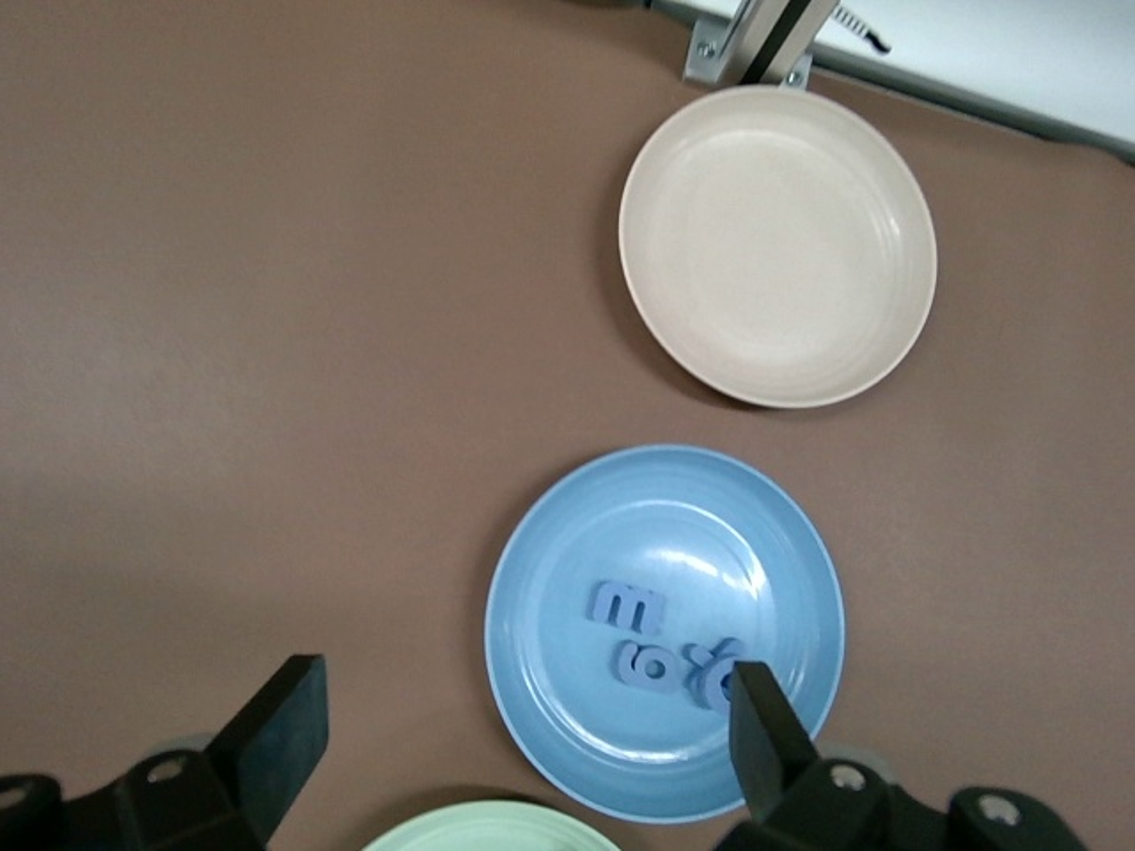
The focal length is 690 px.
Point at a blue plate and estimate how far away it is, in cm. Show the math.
Location: (664, 566)
Opposite edges: (527, 755), (795, 506)
Size in the image = √((795 − 527)² + (755 − 506)²) = 366 px
Actual size ≈ 19.5 cm
Depth = focal length × actual size ÷ size in the image = 690 × 19.5 ÷ 366 = 36.8 cm
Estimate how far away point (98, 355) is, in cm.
36.8
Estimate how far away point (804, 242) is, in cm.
42.8
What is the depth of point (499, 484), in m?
0.39
